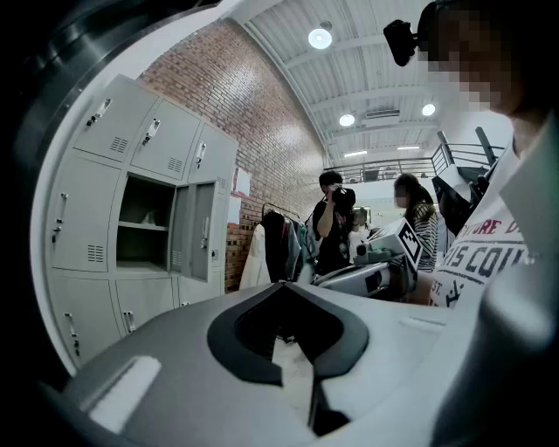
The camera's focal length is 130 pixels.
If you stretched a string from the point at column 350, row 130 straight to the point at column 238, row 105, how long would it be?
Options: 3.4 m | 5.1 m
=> 5.1 m
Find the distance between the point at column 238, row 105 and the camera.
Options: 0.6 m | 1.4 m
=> 1.4 m
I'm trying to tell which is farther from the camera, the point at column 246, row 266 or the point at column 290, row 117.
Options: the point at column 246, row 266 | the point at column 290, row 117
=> the point at column 290, row 117
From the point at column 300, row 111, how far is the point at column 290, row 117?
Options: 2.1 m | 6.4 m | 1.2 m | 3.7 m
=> 1.2 m
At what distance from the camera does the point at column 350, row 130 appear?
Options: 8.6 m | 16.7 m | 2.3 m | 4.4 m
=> 4.4 m
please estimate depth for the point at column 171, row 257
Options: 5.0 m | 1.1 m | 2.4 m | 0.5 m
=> 0.5 m
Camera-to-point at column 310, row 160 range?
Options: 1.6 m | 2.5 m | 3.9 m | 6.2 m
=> 3.9 m
